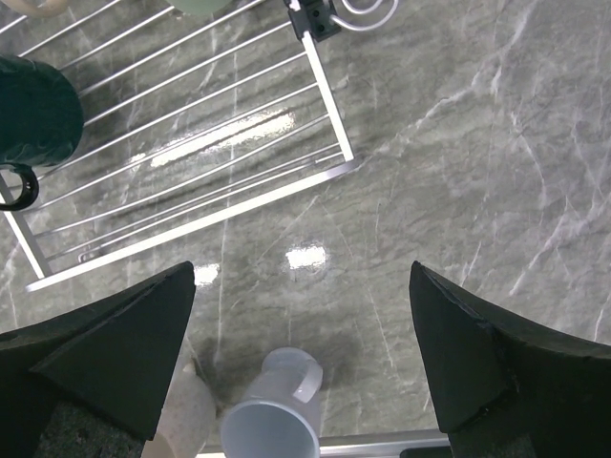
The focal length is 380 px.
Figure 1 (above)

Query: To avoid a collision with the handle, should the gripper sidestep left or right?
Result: right
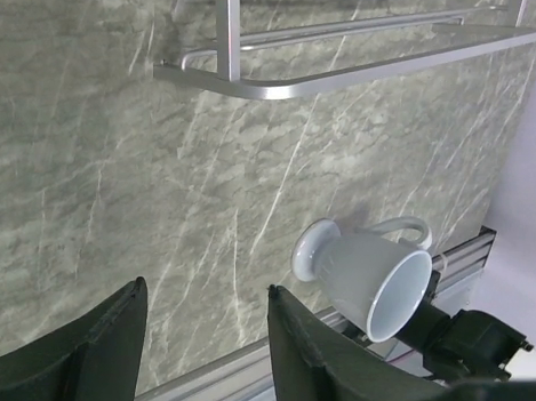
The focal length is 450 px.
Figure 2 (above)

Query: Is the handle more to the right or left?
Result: right
